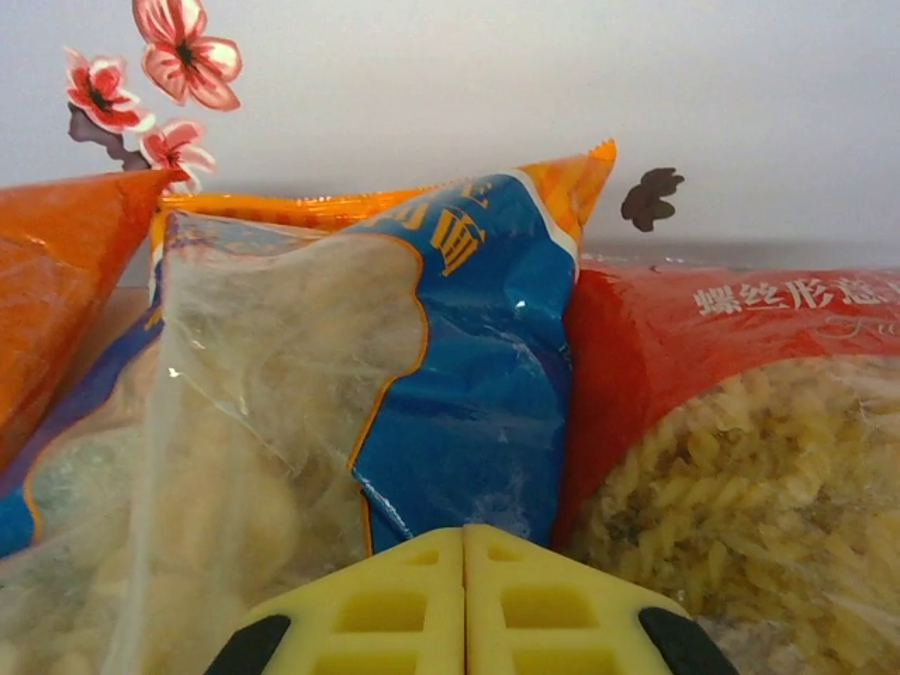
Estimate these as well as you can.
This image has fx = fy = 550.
Query: Straight-line distance, gripper fingertips to the blue-and-orange bag at pixel column 464, row 408? (Unit: cm)
Result: Approximately 4 cm.
